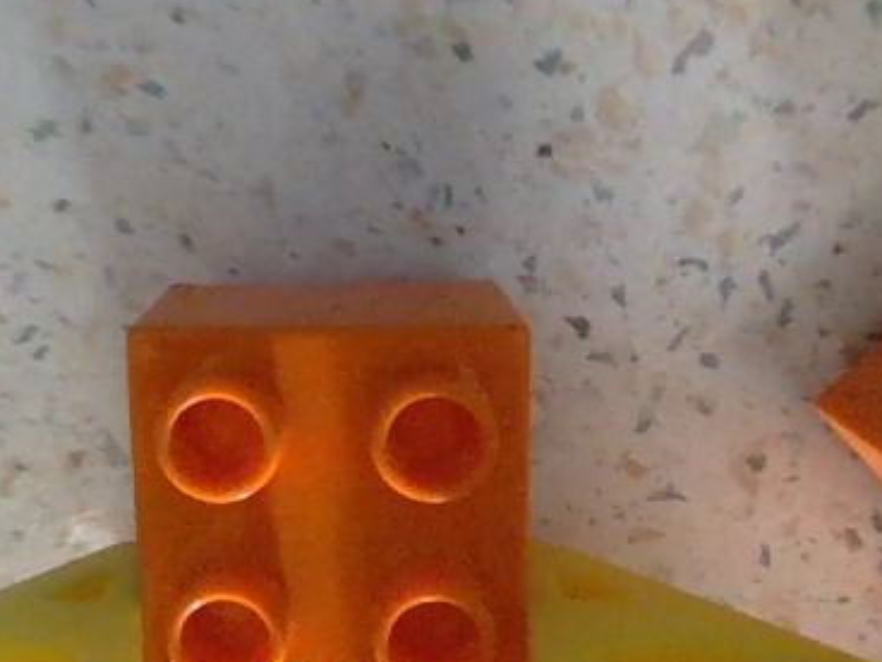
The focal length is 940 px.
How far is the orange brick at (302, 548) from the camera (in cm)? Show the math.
Real span ≈ 3.0 cm
Edges: (142, 548), (526, 548)
Span in pixels = 526 − 142 = 384 px
Depth = focal length × real span ÷ span in pixels = 940 × 3.0 ÷ 384 = 7.3 cm
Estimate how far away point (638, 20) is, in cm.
9.2
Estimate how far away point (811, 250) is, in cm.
9.3
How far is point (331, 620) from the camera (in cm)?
7.4
